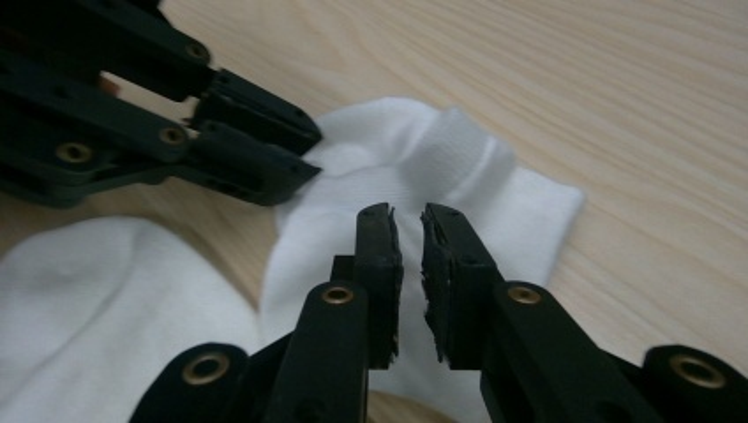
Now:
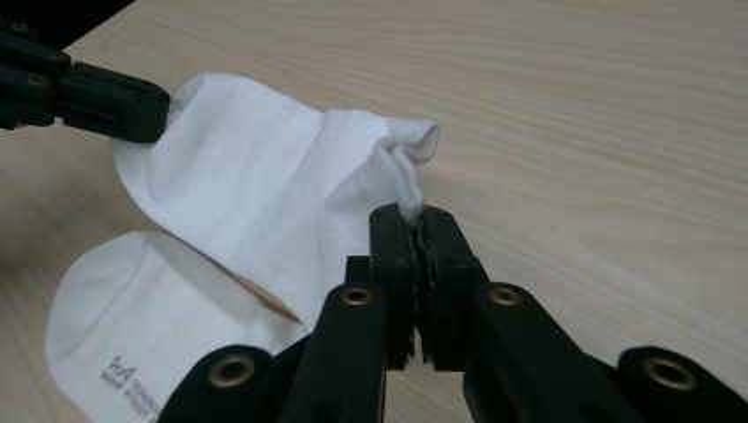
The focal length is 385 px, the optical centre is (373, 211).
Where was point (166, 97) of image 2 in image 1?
moved
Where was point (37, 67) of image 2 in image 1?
moved
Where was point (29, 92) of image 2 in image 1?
moved
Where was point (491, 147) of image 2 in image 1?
[682, 193]
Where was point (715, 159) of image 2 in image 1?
out of view
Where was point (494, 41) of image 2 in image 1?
[682, 25]
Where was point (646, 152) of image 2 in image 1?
out of view
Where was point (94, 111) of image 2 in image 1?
moved
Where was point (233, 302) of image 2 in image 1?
hidden
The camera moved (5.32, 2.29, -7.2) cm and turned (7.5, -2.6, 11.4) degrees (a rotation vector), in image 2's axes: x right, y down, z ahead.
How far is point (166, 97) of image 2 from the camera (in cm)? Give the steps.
Same point in image 1: it moved, so can't triangulate
Depth ≈ 18.3 cm
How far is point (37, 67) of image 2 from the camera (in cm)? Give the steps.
Same point in image 1: it moved, so can't triangulate
Depth ≈ 16.9 cm
